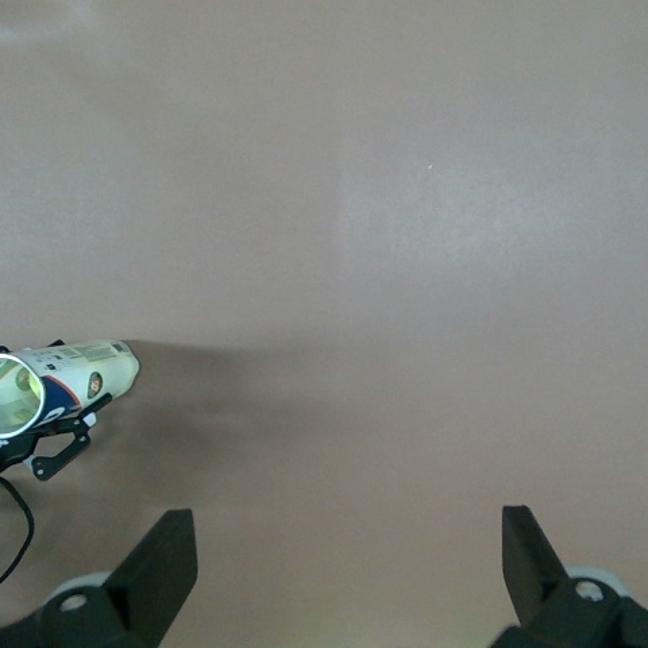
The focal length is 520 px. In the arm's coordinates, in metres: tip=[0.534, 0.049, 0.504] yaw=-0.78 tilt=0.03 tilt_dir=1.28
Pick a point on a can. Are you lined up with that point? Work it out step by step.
Can: pixel (50, 385)
Going straight down, the gripper lands at: (376, 336)
Gap right in the image ≈ -0.289 m
Gap up in the image ≈ -0.019 m
Image right, in the arm's axes = (cos(yaw), sin(yaw)) = (cos(-0.78), sin(-0.78)) = (0.711, -0.703)
Image up, in the arm's axes = (-sin(yaw), cos(yaw)) = (0.703, 0.711)
Move = gap right × image right + gap up × image up = -0.289 × (0.711, -0.703) + (-0.019) × (0.703, 0.711) = (-0.219, 0.190) m
New position = tip + move = (0.534, 0.049) + (-0.219, 0.190) = (0.315, 0.239) m
Length of the move = √((-0.219)² + 0.190²) = 0.290 m
Lined up (within 0.02 m)? 0.290 ≥ 0.02, so no
